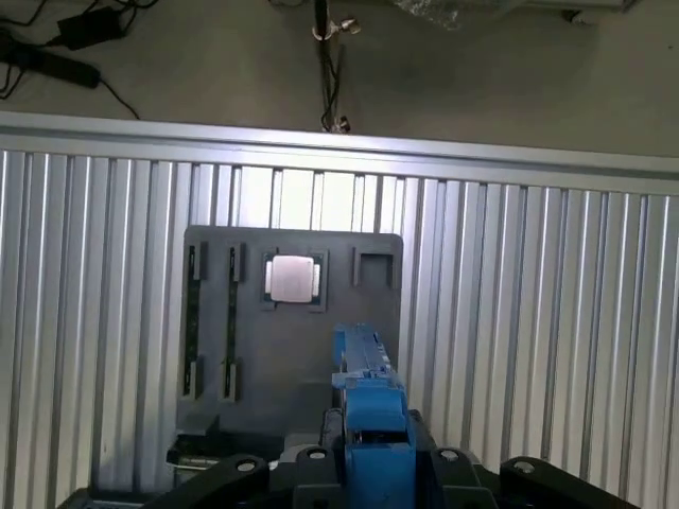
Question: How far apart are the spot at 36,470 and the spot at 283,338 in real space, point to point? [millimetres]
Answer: Close to 272 mm.

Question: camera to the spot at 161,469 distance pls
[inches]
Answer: Somewhere near 15.7 in.

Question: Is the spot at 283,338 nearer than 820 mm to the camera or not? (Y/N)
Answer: Y.

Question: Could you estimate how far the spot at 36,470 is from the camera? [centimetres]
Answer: Around 39.8 cm.

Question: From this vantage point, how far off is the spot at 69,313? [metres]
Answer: The camera is 0.398 m from the spot at 69,313.

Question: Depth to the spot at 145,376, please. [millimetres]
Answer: Roughly 403 mm.

